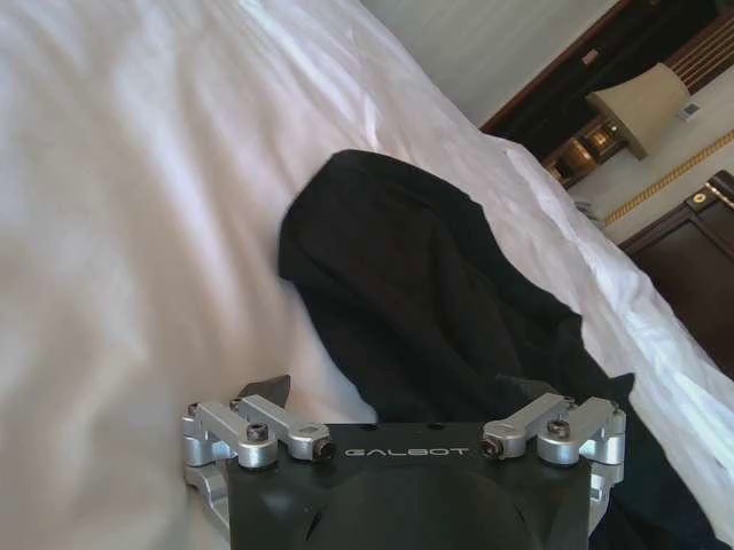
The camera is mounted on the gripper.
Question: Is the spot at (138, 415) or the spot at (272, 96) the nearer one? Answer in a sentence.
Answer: Looking at the spot at (138, 415) and the spot at (272, 96), the camera sits closer to the spot at (138, 415).

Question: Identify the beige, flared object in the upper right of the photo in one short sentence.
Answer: It is a lampshade.

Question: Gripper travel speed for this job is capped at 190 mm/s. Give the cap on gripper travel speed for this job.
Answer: 190 mm/s

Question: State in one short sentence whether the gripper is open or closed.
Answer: The gripper is open, with its two fingers spread wide apart.

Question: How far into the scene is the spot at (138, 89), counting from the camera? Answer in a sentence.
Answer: Seen from the camera, the spot at (138, 89) lies at a depth of 9.4 inches.

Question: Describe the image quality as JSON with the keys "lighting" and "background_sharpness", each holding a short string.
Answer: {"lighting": "soft indoor light, bright on the bedding and dim in the background", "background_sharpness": "slightly soft"}

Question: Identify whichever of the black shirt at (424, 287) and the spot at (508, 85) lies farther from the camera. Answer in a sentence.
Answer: Of the black shirt at (424, 287) and the spot at (508, 85), the one with the larger depth is the spot at (508, 85).

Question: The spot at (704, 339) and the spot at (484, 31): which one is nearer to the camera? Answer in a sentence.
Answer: Of the spot at (704, 339) and the spot at (484, 31), the shallower in depth is the spot at (704, 339).

